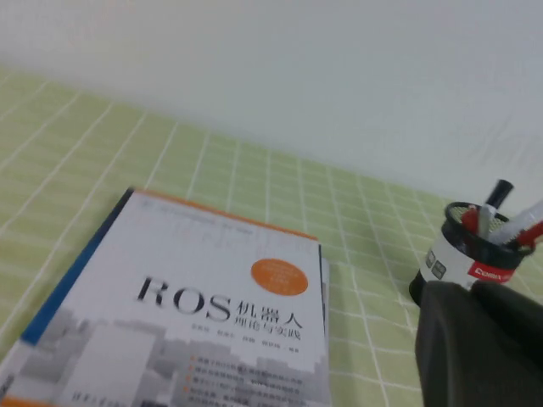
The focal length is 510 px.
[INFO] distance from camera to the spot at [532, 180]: 80.9 centimetres
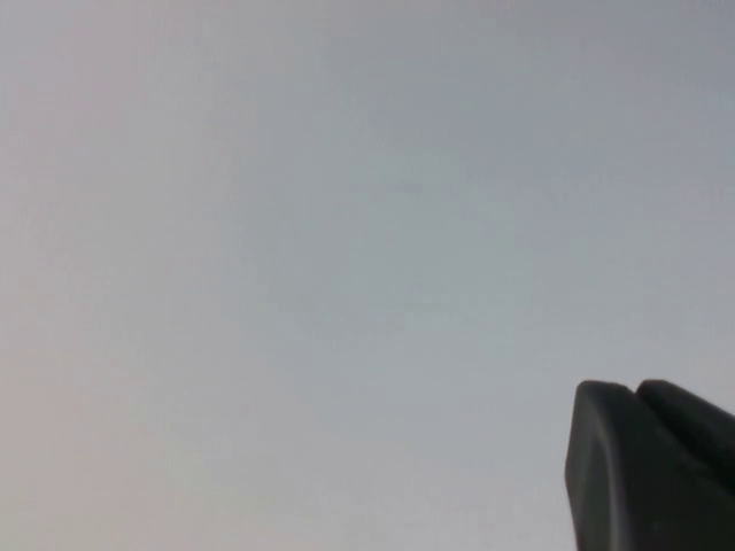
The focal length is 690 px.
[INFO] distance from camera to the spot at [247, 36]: 52.9 centimetres
